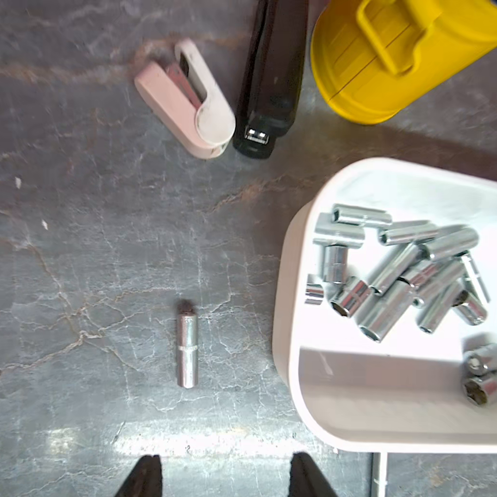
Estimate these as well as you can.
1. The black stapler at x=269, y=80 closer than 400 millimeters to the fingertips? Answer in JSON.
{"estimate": true}
